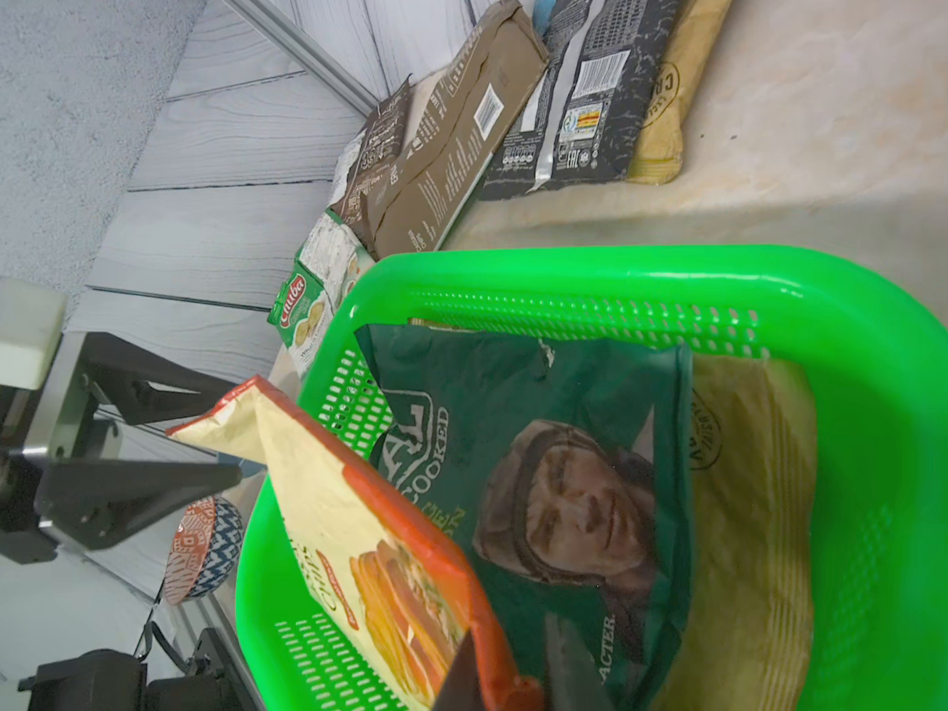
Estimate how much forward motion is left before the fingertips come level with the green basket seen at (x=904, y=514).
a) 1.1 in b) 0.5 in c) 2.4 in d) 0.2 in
a
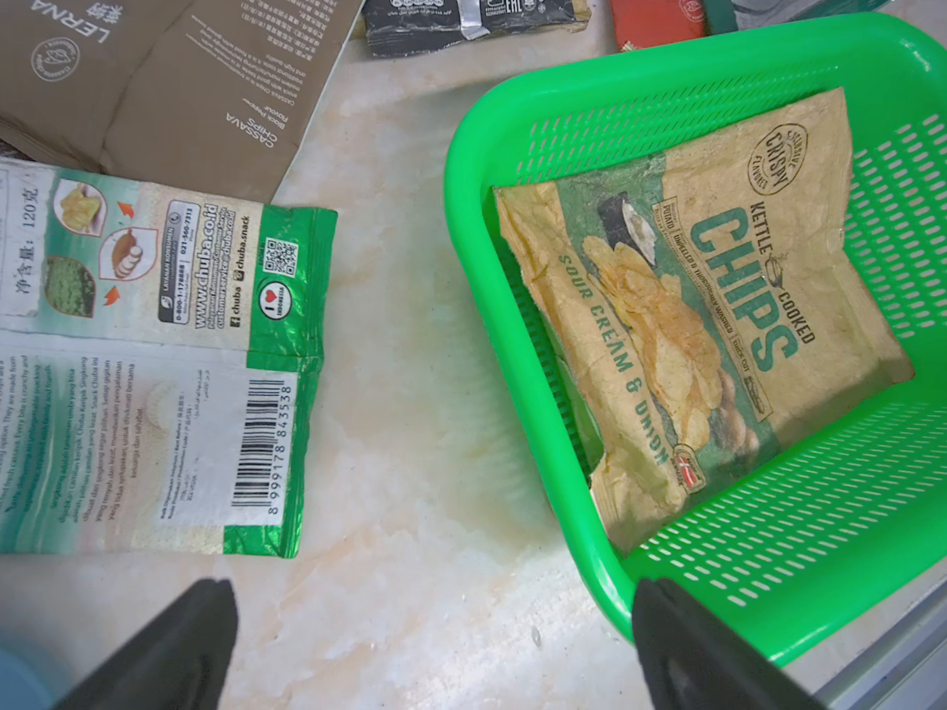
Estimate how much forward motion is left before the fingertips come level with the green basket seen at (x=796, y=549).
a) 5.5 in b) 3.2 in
b
